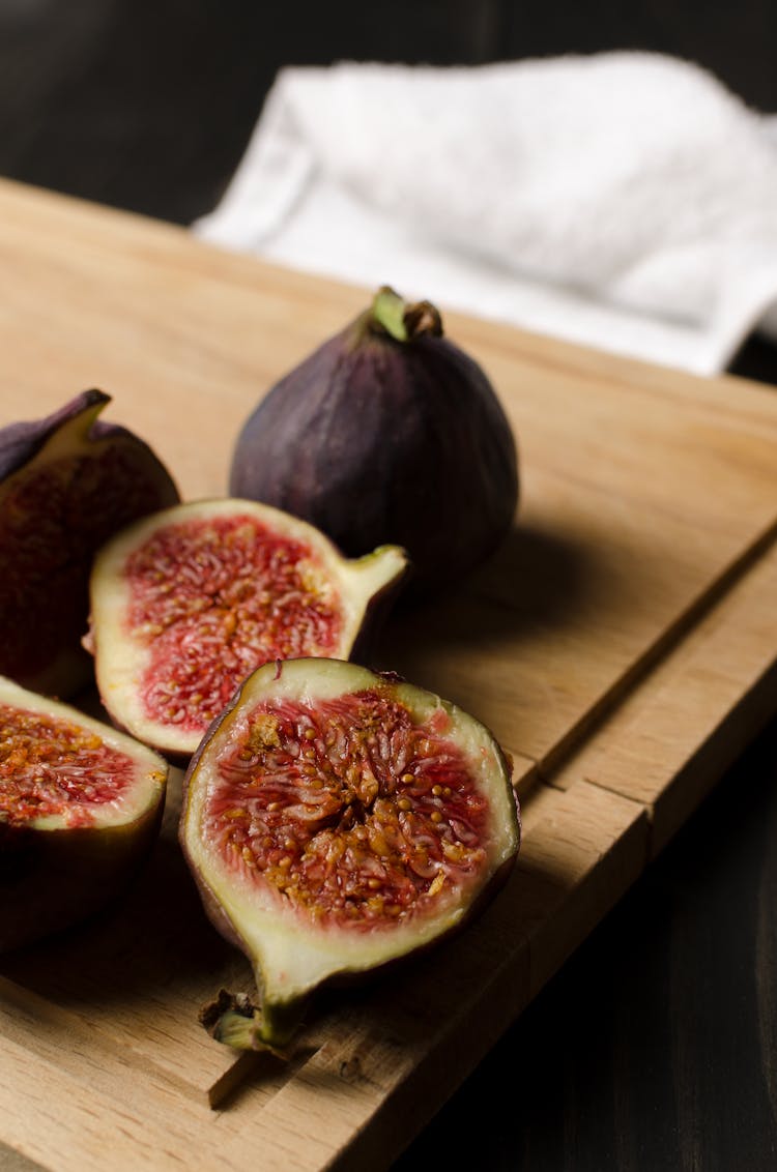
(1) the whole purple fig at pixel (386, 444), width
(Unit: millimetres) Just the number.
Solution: 47
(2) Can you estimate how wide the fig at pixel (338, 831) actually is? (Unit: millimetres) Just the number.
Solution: 46
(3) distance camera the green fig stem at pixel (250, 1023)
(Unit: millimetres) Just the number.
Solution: 311
